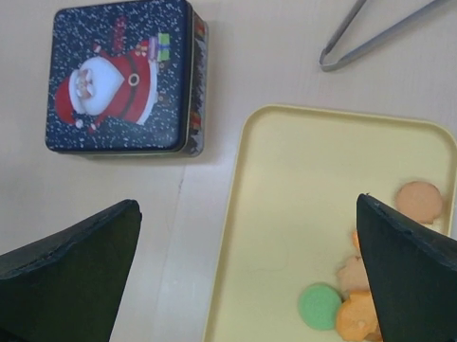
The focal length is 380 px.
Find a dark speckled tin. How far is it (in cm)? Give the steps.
Location: (128, 74)
Edge pixels: (50, 75), (204, 77)
Span in the image = √((204 - 50)² + (77 - 75)²) = 154 px
Real span ≈ 17.4 cm
Distance = focal length × real span / span in the image = 380 × 17.4 / 154 = 42.9 cm
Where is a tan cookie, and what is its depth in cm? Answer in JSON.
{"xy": [419, 200], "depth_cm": 35.1}
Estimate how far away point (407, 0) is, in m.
0.399
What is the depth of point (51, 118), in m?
0.415
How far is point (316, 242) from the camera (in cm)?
38.4
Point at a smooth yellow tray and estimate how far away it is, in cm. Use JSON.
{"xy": [307, 162], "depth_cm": 39.9}
